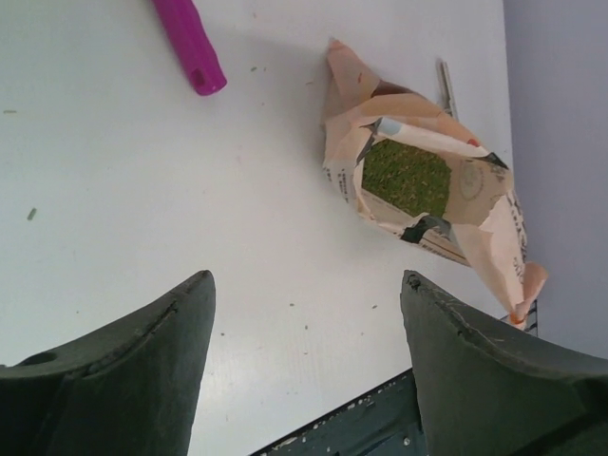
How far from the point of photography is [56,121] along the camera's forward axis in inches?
10.43

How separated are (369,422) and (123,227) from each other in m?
0.340

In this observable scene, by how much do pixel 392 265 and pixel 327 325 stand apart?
123 millimetres

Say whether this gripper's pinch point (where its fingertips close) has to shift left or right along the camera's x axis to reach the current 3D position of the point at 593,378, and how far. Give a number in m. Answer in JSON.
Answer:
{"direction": "right", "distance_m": 0.033}

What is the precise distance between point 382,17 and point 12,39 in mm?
385

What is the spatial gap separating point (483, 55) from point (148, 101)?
0.571 metres

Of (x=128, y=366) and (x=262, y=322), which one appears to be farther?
(x=262, y=322)

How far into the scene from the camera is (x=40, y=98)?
259mm

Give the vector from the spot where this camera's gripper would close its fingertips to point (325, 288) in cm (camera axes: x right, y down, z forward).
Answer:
(2.1, 4.3, 26.9)

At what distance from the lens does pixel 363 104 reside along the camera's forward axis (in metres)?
0.373

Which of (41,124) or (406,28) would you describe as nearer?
(41,124)

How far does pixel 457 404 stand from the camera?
9.1cm

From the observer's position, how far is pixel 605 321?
69.7cm

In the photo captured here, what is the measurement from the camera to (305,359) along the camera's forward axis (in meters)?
0.399

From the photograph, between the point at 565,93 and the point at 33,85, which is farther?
the point at 565,93

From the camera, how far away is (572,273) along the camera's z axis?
28.61 inches

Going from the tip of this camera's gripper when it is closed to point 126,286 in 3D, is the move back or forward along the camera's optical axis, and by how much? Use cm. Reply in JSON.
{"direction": "forward", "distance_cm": 14.2}

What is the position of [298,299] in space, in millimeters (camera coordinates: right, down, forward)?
(-5, 69, 395)

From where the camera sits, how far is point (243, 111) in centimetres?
35.8

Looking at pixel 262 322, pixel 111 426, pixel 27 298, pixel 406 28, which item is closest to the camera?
pixel 111 426

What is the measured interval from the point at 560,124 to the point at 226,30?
638 millimetres

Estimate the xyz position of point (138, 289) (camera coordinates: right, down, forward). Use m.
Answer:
(-0.120, 0.044, 0.296)

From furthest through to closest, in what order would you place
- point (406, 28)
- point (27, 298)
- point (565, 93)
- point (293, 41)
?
point (565, 93), point (406, 28), point (293, 41), point (27, 298)

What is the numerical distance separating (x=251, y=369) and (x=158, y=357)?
0.282 m

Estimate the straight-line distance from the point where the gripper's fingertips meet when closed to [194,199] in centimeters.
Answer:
20.2

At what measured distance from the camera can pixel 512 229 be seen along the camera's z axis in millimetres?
287

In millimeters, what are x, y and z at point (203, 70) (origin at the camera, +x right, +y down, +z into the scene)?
(-75, -118, 308)
